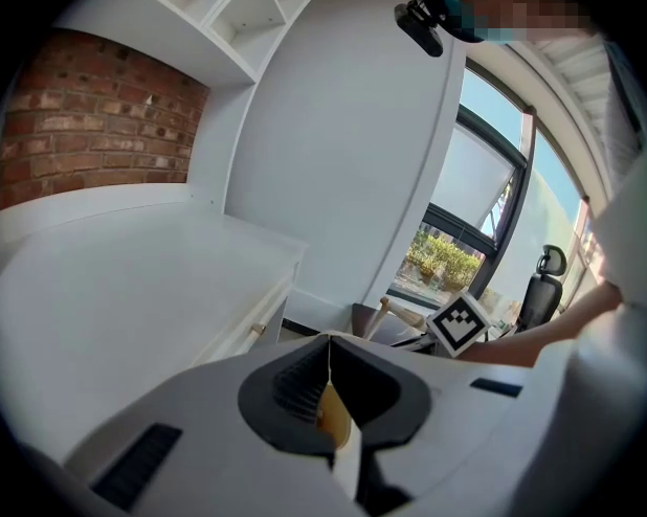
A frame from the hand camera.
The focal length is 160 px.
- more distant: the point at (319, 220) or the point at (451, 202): the point at (451, 202)
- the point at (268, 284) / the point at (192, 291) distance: 13.5 cm
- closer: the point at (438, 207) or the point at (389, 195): the point at (389, 195)
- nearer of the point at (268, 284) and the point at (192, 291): the point at (192, 291)
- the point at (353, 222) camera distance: 80.7 cm
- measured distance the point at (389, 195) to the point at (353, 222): 23.7 cm
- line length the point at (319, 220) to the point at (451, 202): 102.3 cm
